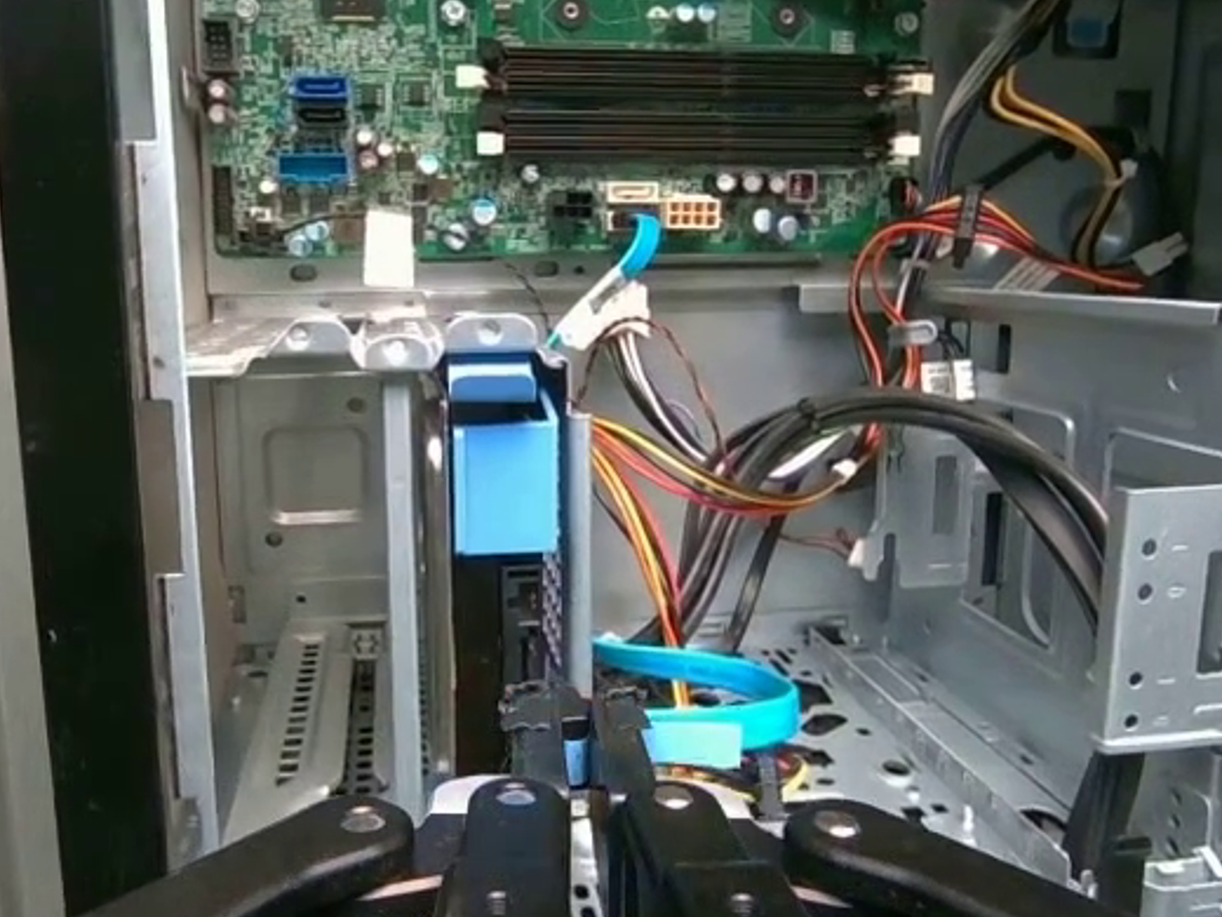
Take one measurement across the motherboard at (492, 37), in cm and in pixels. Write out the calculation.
Actual size ≈ 24.2 cm
Opposite edges: (200, 37), (917, 37)
Size in the image = 917 - 200 = 717 px
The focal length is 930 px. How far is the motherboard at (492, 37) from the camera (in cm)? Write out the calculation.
Depth = focal length · actual size / size in the image = 930 · 24.2 / 717 = 31.4 cm
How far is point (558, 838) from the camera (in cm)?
10.4
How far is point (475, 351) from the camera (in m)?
0.18
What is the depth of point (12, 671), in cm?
33.5
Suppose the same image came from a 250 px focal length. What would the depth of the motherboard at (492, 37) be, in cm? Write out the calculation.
Depth = focal length · actual size / size in the image = 250 · 24.2 / 717 = 8.4 cm
